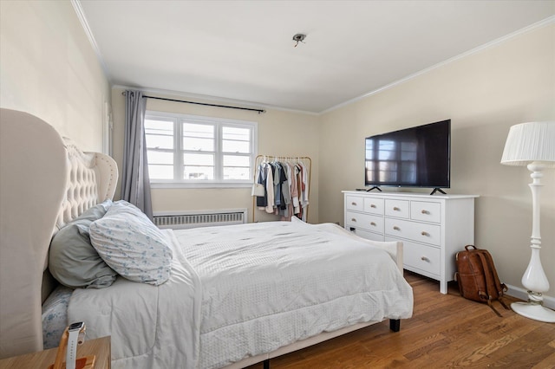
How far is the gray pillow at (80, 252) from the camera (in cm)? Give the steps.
Edges: (97, 204), (97, 288)
Actual size ≈ 36.2 cm
Size in pixels = 288 - 204 = 84 px
Focal length ≈ 260 px
Distance from the camera = focal length · actual size / size in pixels = 260 · 36.2 / 84 = 112.0 cm
